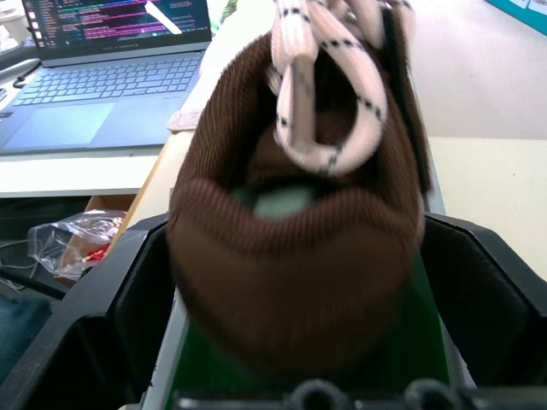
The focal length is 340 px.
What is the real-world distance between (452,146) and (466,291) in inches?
7.53

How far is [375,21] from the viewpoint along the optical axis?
2.72 inches

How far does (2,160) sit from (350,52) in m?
0.546

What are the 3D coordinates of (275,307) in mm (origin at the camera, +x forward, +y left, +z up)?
(64, 0, -20)

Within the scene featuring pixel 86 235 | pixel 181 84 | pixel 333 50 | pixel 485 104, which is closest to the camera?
pixel 333 50

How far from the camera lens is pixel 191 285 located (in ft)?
0.230

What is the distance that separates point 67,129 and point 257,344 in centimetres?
49.0

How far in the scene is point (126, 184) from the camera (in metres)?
0.379

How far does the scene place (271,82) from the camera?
0.071 meters

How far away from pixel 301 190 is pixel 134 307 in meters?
0.041

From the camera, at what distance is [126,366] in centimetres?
6.4

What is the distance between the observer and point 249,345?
68 millimetres

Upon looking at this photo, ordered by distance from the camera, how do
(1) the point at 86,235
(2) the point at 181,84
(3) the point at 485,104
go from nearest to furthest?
(3) the point at 485,104, (2) the point at 181,84, (1) the point at 86,235

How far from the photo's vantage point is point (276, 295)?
0.207ft

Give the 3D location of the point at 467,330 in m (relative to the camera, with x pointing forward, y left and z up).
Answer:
(0.074, -0.043, -0.028)

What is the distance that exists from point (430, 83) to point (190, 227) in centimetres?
28.8

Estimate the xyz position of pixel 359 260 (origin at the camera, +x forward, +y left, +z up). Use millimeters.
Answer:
(64, -16, -11)

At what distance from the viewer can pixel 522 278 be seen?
0.063 meters

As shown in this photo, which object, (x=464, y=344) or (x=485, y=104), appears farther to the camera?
(x=485, y=104)

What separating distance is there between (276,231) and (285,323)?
0.018 metres

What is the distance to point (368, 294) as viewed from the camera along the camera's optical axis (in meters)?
0.066

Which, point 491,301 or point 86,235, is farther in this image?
point 86,235
